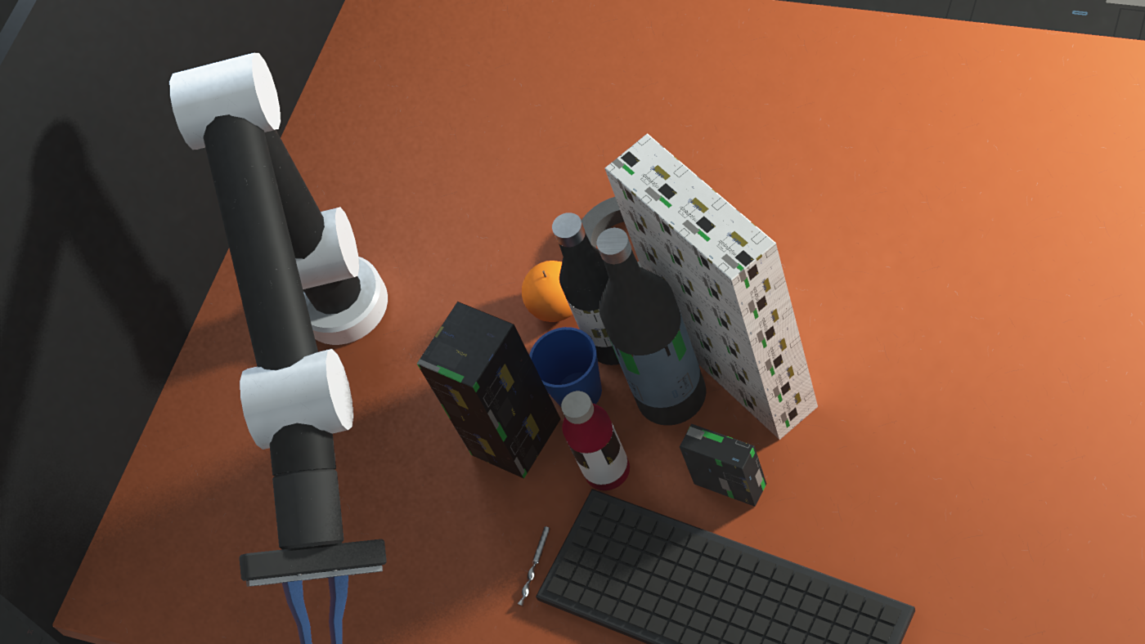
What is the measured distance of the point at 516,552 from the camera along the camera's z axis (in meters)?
2.03

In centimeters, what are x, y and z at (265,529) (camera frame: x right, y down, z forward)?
(-33.2, 22.4, 211.4)

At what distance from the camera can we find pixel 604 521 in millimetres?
2006

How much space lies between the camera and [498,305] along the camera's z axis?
7.201 ft

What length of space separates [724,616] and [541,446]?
0.947 feet

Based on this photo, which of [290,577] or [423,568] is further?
[423,568]

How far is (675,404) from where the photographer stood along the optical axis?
2.03 meters

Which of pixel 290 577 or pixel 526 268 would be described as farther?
pixel 526 268

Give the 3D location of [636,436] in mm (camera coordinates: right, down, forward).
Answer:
(68, 122, 2068)

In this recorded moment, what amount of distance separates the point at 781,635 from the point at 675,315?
1.077 ft

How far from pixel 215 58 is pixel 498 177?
35.1 cm

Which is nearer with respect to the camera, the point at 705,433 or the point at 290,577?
the point at 290,577

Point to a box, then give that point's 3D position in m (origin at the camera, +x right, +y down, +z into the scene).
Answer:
[723, 464], at (0.149, 0.141, 1.936)

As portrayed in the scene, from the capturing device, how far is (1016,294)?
2052 millimetres

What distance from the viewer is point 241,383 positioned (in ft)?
6.06

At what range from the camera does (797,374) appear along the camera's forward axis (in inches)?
77.23

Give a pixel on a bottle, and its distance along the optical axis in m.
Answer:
[648, 336], 1.913 m

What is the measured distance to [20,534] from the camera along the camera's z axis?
203.2cm

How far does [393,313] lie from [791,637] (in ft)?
2.02
